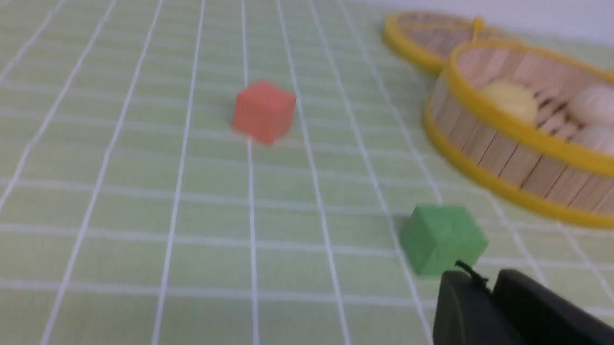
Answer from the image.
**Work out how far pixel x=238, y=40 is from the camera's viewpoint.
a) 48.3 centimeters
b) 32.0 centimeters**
a) 48.3 centimeters

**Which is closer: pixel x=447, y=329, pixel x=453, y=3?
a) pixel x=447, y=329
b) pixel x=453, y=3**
a) pixel x=447, y=329

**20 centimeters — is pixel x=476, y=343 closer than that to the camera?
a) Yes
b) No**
a) Yes

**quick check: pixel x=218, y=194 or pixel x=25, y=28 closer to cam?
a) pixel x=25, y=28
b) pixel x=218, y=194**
b) pixel x=218, y=194

